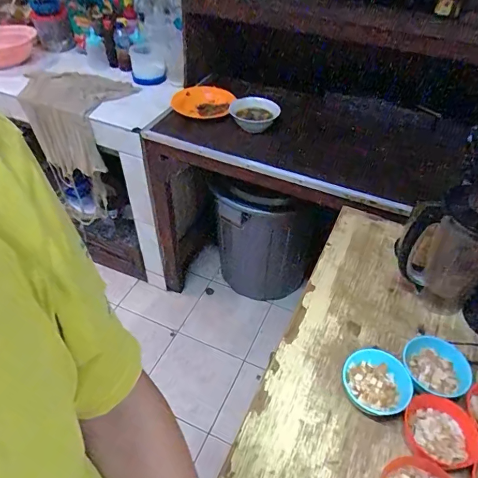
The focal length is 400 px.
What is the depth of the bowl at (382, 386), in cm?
70.1
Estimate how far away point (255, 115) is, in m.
1.276
